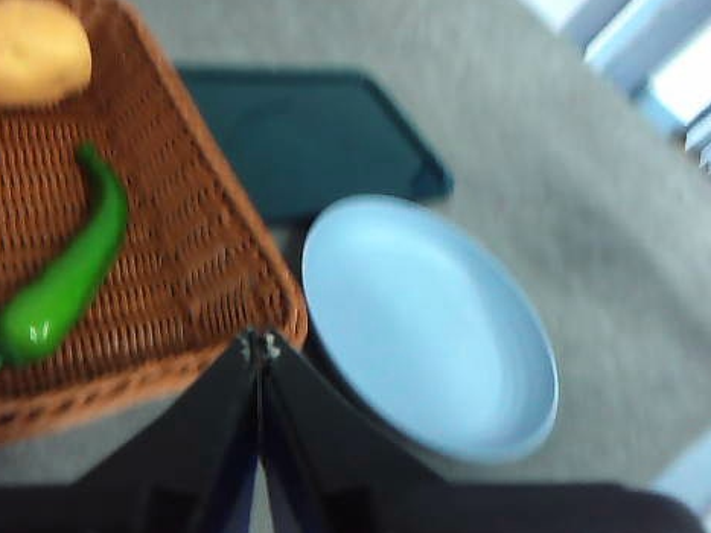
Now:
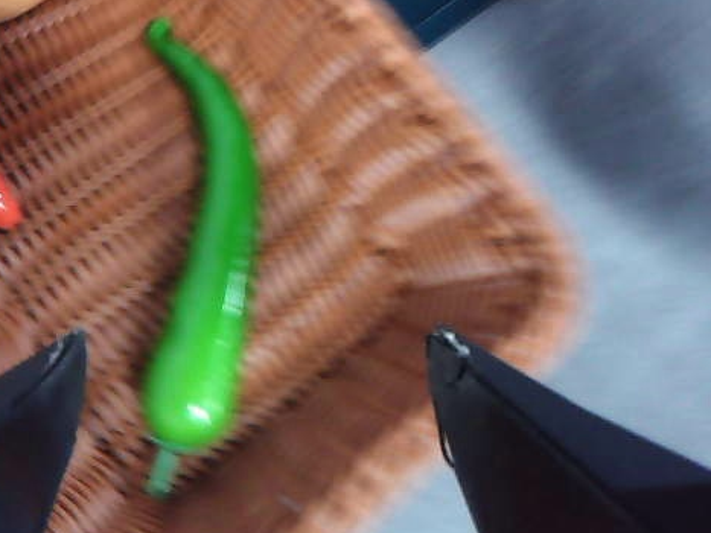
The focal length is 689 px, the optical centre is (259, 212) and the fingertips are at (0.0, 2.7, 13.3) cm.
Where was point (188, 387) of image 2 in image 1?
[35, 314]
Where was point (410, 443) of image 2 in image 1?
[181, 370]
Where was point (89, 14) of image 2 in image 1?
[46, 128]
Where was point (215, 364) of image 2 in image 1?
[58, 312]
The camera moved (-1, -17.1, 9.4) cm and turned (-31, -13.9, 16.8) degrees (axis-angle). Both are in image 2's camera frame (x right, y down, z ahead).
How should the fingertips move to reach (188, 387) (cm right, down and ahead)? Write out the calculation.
In image 1: (35, 314)
Lens distortion: small
With the camera's turn undone = (35, 314) rotated by (31, 13.9, -16.8) degrees = (187, -28)
Disparity in y = -28 − 387 = -415 px
Pixels from centre = -28 − 212 = -240 px
Depth = (focal length × move down − pixels from centre × move ahead) ÷ disparity = (689 × (-17.1) − (-240) × 9.4) ÷ (-415) = (-11781.9 − (-2256)) ÷ (-415) = -9525.9 ÷ (-415) = 23.0 cm
Right of the camera = (x − centre x) × depth ÷ focal length = (188 − 259) × 23.0 ÷ 689 = -2.4 cm
Down from the camera = (y − centre y) × depth ÷ focal length = (387 − 212) × 23.0 ÷ 689 = 5.8 cm
From the fingertips = (right, down, depth) − fingertips = (-2.4, 5.8, 23.0) − (0.0, 2.7, 13.3) = (-2.4, 3.1, 9.7) cm
Between the fingers? no
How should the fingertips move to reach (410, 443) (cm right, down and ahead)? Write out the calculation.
In image 1: (181, 370)
Lens distortion: small
With the camera's turn undone = (181, 370) rotated by (31, 13.9, -16.8) degrees = (344, -19)
Disparity in y = -19 − 443 = -462 px
Pixels from centre = -19 − 212 = -231 px
Depth = (focal length × move down − pixels from centre × move ahead) ÷ disparity = (689 × (-17.1) − (-231) × 9.4) ÷ (-462) = (-11781.9 − (-2171.4)) ÷ (-462) = -9610.5 ÷ (-462) = 20.8 cm
Right of the camera = (x − centre x) × depth ÷ focal length = (410 − 259) × 20.8 ÷ 689 = 4.6 cm
Down from the camera = (y − centre y) × depth ÷ focal length = (443 − 212) × 20.8 ÷ 689 = 7.0 cm
From the fingertips = (right, down, depth) − fingertips = (4.6, 7.0, 20.8) − (0.0, 2.7, 13.3) = (4.6, 4.3, 7.5) cm
Between the fingers? no
